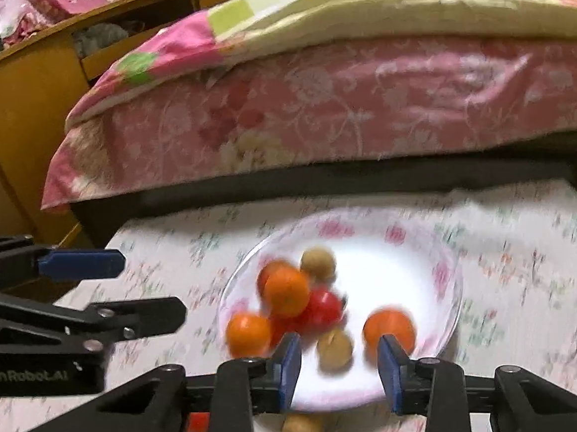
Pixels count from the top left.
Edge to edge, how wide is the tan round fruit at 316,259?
28 mm.

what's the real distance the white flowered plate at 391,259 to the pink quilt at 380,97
148 mm.

